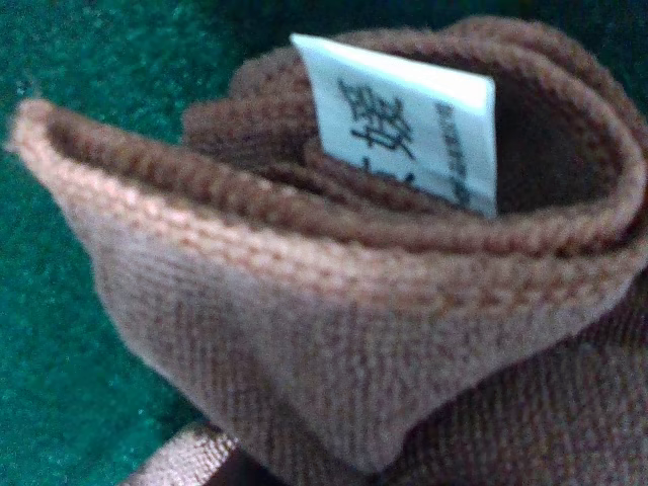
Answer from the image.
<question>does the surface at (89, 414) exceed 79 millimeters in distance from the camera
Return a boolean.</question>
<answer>true</answer>
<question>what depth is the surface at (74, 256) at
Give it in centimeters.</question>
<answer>approx. 14.2 centimeters</answer>
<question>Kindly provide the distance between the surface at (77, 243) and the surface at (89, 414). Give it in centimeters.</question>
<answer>approx. 6.0 centimeters</answer>
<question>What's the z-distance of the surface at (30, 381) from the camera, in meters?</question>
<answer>approx. 0.170 meters</answer>
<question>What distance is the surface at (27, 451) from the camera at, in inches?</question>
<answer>approx. 7.4 inches</answer>
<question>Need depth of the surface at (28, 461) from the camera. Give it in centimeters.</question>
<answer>approx. 19.1 centimeters</answer>
